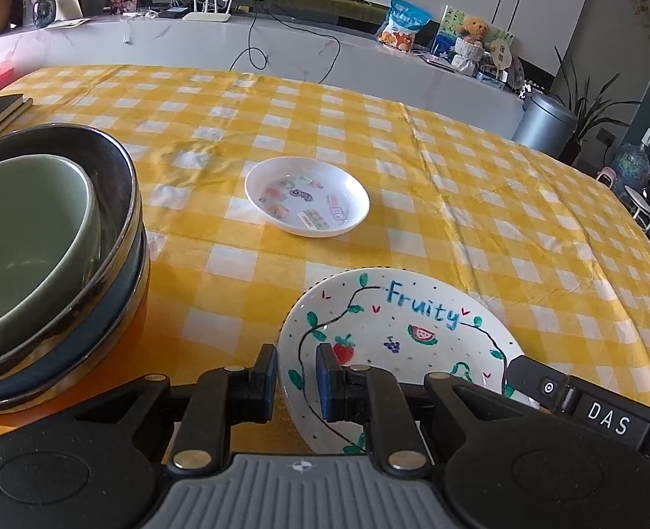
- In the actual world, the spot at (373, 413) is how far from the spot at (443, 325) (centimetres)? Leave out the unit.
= 14.0
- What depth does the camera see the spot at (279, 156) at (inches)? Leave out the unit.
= 12.7
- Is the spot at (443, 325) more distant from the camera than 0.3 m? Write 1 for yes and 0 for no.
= 0
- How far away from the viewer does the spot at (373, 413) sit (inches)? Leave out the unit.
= 3.1
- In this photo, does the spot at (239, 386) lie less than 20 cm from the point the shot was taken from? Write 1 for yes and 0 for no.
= 1
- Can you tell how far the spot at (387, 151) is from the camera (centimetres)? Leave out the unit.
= 38.0
